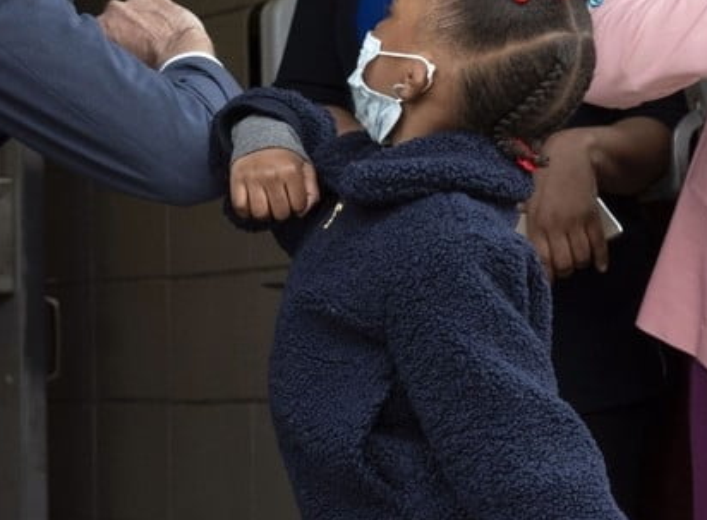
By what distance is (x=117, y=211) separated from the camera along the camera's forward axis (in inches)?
223

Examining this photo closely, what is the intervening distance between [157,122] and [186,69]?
20 cm

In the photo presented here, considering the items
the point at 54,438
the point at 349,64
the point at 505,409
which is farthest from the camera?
the point at 54,438

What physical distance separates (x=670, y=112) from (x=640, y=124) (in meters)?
0.08

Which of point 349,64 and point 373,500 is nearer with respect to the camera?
point 373,500

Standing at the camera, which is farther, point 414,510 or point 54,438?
point 54,438

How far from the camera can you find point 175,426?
5486mm

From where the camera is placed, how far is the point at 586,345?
3323 millimetres

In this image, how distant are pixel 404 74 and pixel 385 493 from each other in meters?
0.48

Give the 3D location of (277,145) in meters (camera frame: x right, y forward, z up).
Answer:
(-0.09, 2.81, 0.13)

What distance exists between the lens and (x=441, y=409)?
2607 millimetres

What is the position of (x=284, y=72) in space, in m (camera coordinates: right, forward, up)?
(-0.10, 3.62, 0.28)

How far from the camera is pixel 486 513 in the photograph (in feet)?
8.50

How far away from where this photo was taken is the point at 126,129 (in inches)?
109

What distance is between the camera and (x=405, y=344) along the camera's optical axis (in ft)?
8.65

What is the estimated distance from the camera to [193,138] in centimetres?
282

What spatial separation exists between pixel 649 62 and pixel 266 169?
504 mm

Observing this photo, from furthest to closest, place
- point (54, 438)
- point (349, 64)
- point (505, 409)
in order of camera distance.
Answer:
point (54, 438)
point (349, 64)
point (505, 409)

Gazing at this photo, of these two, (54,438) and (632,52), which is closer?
(632,52)

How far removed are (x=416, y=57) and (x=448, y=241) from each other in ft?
0.83

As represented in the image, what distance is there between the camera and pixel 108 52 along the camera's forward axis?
2.76 meters

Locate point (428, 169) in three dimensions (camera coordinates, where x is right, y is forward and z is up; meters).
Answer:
(0.08, 2.67, 0.10)

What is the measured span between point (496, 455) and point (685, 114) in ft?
3.31
